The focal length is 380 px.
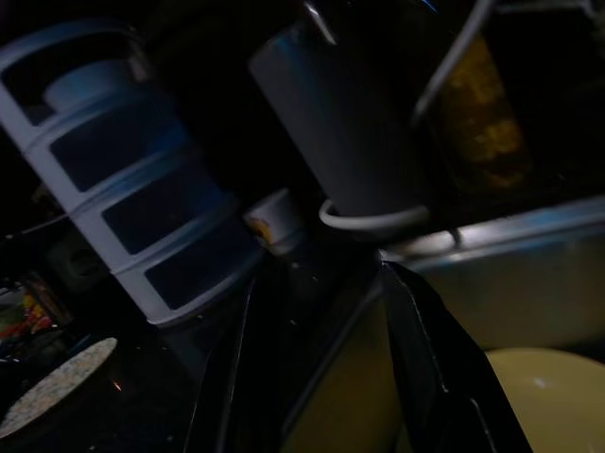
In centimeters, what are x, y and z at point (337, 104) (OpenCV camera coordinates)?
(3.3, -11.5, 37.6)

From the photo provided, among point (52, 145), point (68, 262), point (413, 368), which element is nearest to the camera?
point (413, 368)

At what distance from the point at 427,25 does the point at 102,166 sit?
1.391 feet

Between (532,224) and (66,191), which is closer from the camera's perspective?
(532,224)

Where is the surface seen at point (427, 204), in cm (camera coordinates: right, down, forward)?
(13.2, -1.8, 40.8)

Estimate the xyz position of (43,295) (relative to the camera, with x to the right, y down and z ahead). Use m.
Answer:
(-0.548, 0.158, 0.802)

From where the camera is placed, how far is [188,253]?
526mm

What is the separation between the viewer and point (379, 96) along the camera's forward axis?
15.10 inches

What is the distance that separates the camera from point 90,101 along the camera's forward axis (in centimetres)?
49.0

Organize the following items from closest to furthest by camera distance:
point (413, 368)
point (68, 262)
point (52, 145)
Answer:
point (413, 368)
point (52, 145)
point (68, 262)

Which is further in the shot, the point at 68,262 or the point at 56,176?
the point at 68,262

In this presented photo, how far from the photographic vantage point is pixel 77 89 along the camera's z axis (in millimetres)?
496

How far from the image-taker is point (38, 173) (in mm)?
525

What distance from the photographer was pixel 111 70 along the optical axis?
517 millimetres

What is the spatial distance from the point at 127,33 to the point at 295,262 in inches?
15.80

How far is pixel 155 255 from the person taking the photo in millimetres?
513

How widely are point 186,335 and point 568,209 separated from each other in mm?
449

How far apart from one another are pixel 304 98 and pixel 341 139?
54 mm

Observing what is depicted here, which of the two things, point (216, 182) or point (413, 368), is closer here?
point (413, 368)

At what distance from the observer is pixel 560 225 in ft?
1.073

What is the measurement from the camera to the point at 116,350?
0.582 m

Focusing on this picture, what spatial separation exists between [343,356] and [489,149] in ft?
0.814

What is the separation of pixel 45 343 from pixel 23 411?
1.104 feet
